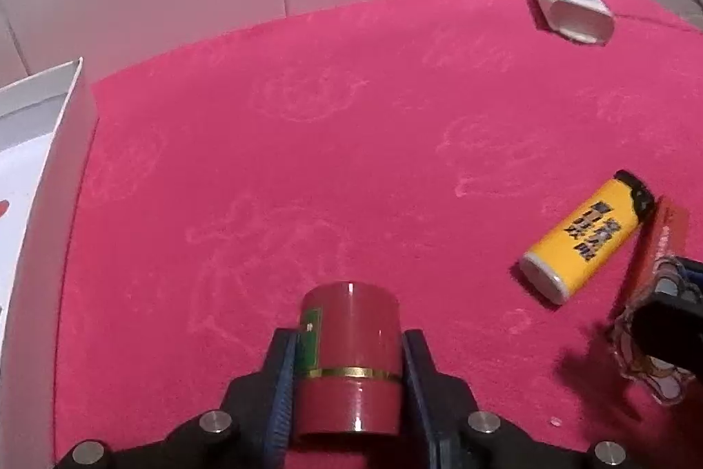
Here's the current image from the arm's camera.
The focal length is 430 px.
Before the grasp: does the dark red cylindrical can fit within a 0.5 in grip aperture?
Nope.
